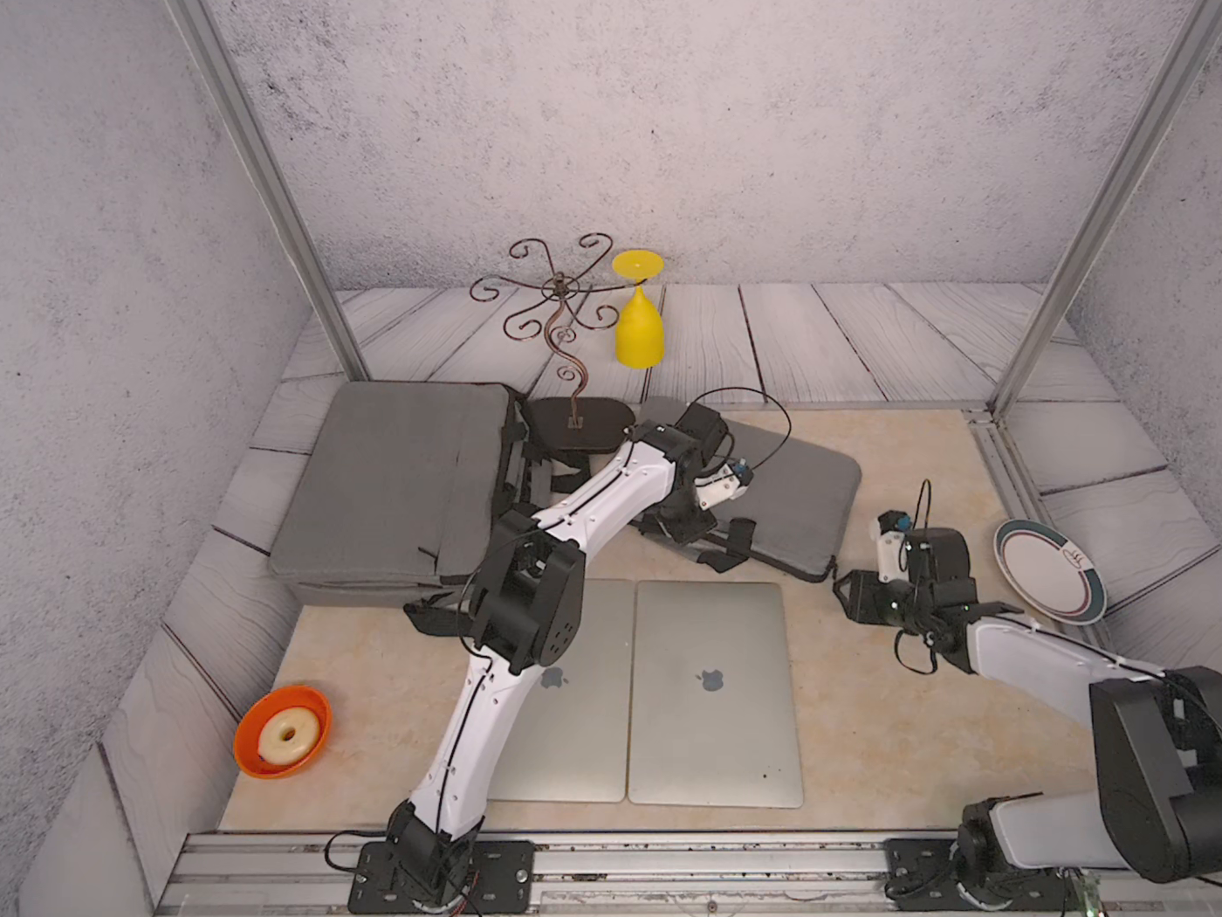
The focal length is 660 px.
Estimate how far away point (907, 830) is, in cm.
78.1
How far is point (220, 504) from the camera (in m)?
0.832
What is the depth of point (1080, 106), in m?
0.872
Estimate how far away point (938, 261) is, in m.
1.049
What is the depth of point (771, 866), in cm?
75.8
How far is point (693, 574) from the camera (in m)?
1.005
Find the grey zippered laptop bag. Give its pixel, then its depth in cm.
(402, 490), 101.4 cm
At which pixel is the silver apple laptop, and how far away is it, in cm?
(553, 740), 108.8 cm
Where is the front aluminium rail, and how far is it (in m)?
(806, 876), 0.758 m
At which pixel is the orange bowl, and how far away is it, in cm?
(247, 729), 81.2 cm
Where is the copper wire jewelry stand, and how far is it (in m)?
(573, 423), 1.188 m
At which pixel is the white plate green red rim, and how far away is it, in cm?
(1050, 572), 102.2 cm
